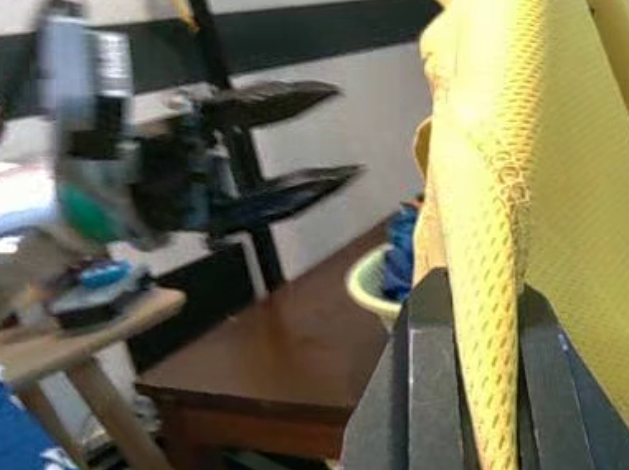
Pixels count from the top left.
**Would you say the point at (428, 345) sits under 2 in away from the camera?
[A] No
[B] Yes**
[A] No

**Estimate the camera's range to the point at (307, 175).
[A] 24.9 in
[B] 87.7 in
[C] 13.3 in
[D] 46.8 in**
[C] 13.3 in

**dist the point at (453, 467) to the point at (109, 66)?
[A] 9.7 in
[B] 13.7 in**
[A] 9.7 in

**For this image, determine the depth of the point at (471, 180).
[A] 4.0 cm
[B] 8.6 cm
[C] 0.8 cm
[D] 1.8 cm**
[B] 8.6 cm

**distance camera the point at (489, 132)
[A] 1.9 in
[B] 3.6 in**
[B] 3.6 in

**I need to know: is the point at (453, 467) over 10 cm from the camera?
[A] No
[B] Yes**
[A] No

